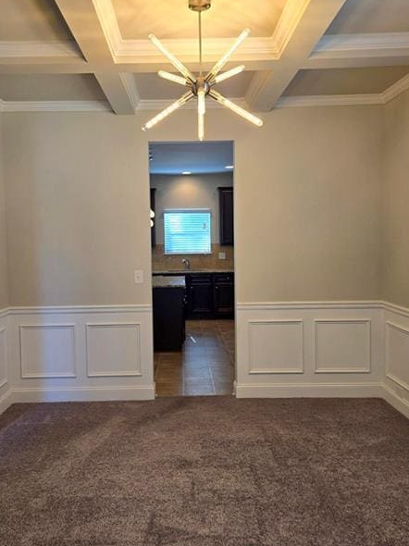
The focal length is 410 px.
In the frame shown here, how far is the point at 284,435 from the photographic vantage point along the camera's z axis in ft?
10.7

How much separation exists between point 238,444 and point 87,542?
1.32 meters

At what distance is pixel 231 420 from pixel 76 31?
3.03 metres

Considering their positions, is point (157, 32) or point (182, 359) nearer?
point (157, 32)

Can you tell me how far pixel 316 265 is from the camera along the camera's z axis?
4016mm

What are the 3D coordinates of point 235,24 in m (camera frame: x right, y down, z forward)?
(0.19, -1.53, 2.52)

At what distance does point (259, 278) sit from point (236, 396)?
3.79ft

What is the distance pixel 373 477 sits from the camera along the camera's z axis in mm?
2712

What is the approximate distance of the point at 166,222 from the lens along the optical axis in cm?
823

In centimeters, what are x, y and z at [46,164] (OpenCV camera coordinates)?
(-149, -103, 381)

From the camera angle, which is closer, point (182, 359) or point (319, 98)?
point (319, 98)

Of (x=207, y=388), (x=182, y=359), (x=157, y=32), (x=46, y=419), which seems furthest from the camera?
(x=182, y=359)

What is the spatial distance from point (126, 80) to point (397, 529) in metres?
3.30

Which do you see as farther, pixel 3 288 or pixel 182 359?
pixel 182 359

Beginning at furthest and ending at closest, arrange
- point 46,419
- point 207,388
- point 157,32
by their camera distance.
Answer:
1. point 207,388
2. point 46,419
3. point 157,32

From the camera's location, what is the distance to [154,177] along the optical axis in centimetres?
816

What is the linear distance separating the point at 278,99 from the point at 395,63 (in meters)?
1.07

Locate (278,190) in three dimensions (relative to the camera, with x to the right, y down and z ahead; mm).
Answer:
(694, -788, 3940)

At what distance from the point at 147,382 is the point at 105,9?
10.2 ft

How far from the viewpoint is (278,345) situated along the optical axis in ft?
13.3

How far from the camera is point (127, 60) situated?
8.81 feet

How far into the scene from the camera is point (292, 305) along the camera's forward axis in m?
4.03

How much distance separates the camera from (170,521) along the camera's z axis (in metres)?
2.28
